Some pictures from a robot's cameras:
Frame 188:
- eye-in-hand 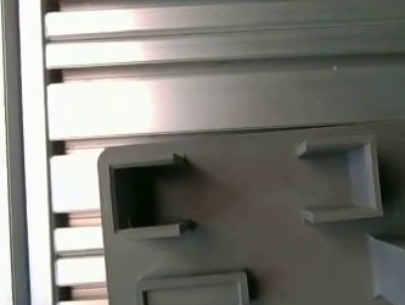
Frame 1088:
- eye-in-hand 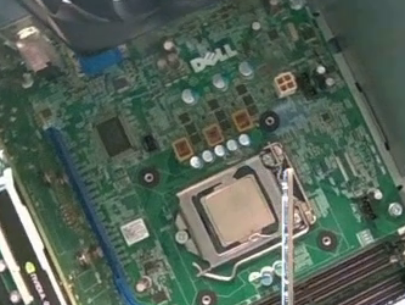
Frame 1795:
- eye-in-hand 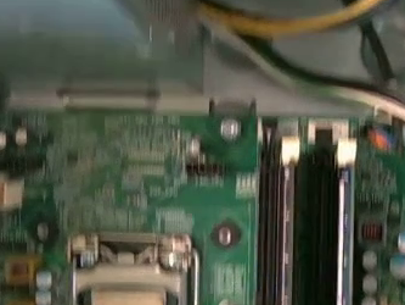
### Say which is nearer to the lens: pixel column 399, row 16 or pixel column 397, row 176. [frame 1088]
pixel column 399, row 16

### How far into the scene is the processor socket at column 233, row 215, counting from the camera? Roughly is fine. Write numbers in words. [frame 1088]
twenty-six centimetres

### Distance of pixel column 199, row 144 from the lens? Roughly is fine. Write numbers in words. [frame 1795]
twenty centimetres

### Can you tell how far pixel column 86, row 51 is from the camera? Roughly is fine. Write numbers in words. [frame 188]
twenty-eight centimetres

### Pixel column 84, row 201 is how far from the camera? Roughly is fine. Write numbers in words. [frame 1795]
twenty-one centimetres

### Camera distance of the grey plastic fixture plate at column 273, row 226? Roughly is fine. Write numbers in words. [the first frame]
twenty-five centimetres

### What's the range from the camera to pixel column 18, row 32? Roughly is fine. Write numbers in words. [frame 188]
twenty-eight centimetres

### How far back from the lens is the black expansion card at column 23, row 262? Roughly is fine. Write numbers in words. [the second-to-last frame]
twenty centimetres

